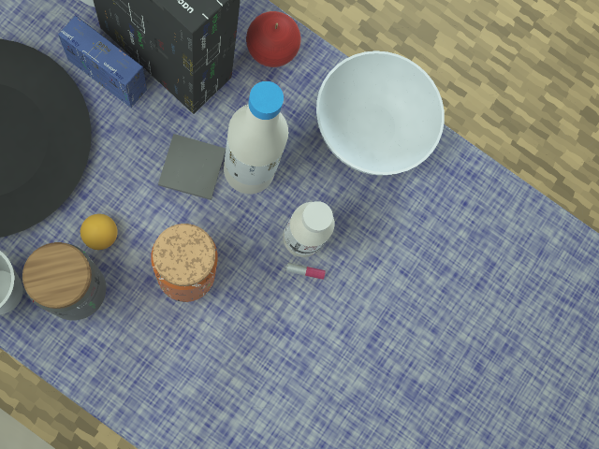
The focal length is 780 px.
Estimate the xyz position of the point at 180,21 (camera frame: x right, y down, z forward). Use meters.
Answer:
(-0.108, -0.184, 0.703)

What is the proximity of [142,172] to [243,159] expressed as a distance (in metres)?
0.169

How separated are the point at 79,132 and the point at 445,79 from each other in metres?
1.132

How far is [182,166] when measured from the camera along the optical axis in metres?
0.890

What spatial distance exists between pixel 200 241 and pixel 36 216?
0.725ft

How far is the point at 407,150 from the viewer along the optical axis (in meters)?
0.920

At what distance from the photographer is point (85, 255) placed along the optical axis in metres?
0.761

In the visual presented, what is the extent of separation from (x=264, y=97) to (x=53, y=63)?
0.332 m

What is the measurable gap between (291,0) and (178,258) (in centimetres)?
120.6

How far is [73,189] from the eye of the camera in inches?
33.83

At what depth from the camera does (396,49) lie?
181.6cm

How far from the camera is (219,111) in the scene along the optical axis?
91.6 cm

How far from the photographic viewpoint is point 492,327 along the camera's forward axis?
90.5 centimetres

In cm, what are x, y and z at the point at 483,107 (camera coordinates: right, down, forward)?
(42.6, -27.2, 181.4)

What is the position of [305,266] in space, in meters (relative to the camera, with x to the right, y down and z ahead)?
(0.007, 0.048, 0.891)

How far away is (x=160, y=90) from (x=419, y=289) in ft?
1.253

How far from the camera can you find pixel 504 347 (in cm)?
90.2

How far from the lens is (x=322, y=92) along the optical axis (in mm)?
884
